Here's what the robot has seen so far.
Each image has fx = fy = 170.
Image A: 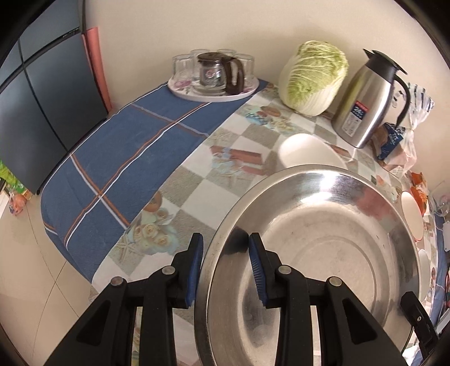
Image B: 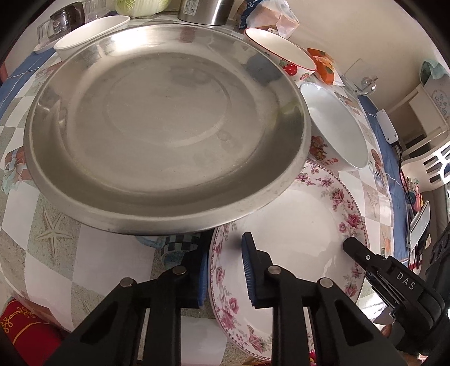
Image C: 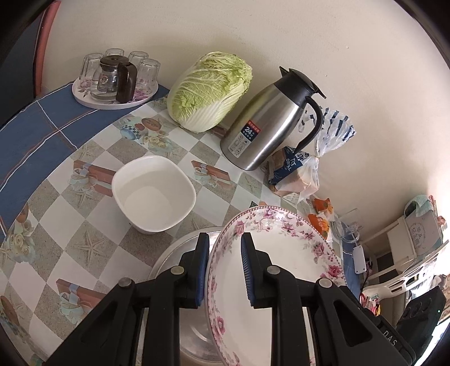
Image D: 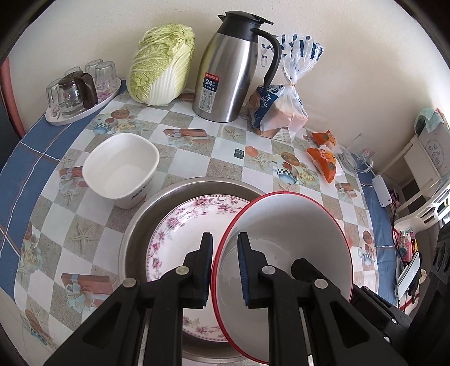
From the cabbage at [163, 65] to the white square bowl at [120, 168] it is 224mm.
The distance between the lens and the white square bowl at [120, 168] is 263mm.
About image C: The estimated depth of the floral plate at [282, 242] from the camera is 180mm.
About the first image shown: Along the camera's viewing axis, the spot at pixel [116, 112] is 363mm out.
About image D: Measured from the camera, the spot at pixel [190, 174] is 298mm away.
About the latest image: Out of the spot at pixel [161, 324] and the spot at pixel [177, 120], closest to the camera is the spot at pixel [161, 324].
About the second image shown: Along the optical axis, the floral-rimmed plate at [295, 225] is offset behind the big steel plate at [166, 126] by 29mm.
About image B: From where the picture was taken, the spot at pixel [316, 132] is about 128mm away.
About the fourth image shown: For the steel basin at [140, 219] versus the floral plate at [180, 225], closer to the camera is the steel basin.
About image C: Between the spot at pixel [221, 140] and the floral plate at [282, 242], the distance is 347mm.
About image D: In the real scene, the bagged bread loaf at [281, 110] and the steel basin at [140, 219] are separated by 333mm, point to point.
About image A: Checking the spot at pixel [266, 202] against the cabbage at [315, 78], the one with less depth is the spot at pixel [266, 202].
